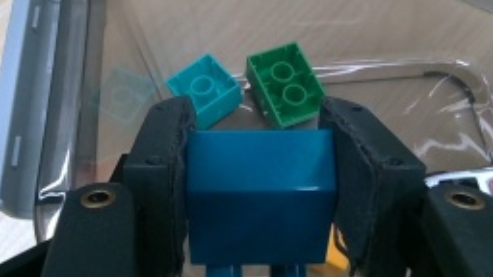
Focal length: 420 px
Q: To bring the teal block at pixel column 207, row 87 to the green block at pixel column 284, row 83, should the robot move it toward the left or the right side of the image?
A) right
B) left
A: A) right
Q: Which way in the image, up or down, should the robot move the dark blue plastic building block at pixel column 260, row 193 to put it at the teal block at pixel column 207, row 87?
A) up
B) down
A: A) up
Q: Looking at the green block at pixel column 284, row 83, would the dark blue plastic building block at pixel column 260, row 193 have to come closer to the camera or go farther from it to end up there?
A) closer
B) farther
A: B) farther
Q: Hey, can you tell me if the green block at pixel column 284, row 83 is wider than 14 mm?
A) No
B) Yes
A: B) Yes
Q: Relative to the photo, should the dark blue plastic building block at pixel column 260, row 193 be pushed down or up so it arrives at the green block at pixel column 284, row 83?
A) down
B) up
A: B) up
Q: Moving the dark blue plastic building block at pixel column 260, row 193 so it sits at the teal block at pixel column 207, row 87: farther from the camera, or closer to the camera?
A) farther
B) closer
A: A) farther
